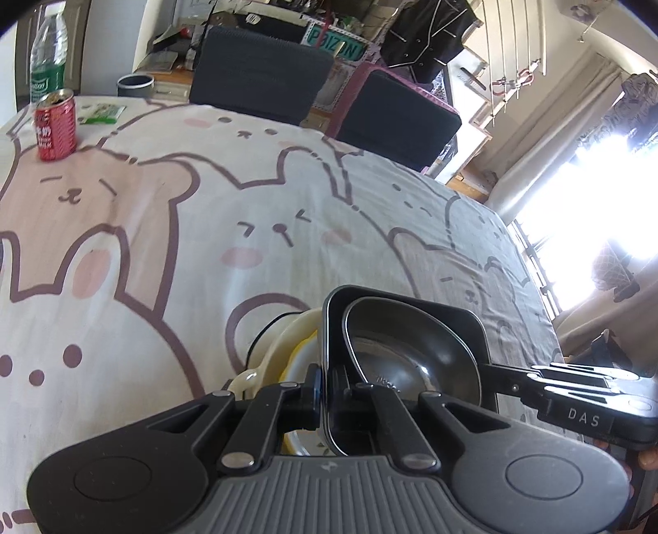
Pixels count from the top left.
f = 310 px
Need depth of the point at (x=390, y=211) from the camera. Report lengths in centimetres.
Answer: 50.3 centimetres
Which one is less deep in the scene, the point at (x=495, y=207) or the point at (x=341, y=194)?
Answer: the point at (x=341, y=194)
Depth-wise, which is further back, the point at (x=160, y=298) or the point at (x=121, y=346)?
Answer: the point at (x=160, y=298)
